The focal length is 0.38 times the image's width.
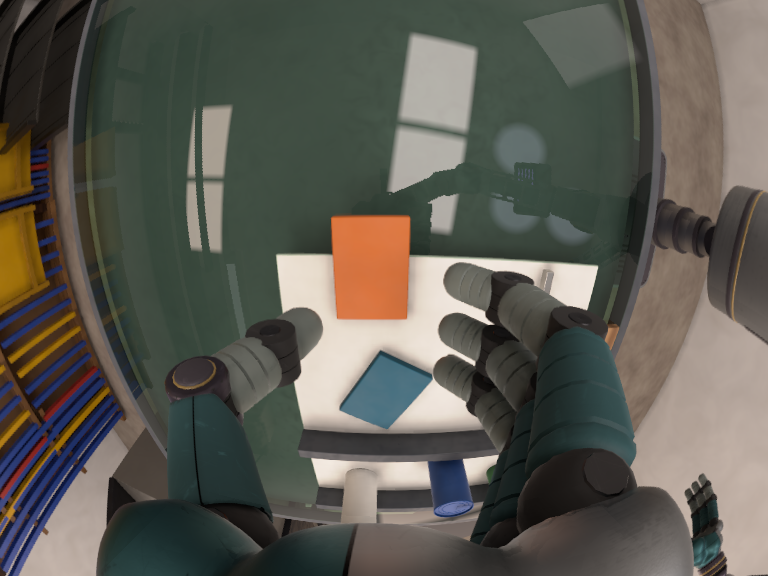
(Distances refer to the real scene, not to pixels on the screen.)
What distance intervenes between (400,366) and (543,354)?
0.31 meters

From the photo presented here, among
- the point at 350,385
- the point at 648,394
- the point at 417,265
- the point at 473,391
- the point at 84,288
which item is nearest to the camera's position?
the point at 473,391

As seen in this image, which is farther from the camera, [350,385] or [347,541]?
[350,385]

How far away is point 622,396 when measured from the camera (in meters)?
0.06

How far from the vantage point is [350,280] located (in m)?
0.35

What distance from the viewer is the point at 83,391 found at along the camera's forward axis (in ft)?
4.12

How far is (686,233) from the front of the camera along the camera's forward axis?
506 millimetres

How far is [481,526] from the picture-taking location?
0.302 feet

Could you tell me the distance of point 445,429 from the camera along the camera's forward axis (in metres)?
0.47

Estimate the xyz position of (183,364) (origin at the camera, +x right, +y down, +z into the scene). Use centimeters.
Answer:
(-9.8, 3.7, 11.6)

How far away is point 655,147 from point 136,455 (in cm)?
226.4

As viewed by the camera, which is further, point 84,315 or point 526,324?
point 84,315

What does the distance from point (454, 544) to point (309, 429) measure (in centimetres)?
50.4

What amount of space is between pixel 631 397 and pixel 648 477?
973 millimetres

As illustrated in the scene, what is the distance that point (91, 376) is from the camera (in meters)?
1.34

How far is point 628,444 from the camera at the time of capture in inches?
1.79

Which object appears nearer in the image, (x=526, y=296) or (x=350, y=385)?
(x=526, y=296)

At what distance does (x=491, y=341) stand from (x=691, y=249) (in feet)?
3.01

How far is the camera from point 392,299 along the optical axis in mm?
357

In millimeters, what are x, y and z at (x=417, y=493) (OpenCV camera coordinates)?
(75, 458, 534)

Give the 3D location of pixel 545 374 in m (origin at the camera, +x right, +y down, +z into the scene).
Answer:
(0.055, 0.029, 0.085)

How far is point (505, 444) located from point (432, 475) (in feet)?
1.23

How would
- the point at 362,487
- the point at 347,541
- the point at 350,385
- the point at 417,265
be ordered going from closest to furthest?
the point at 347,541
the point at 417,265
the point at 350,385
the point at 362,487
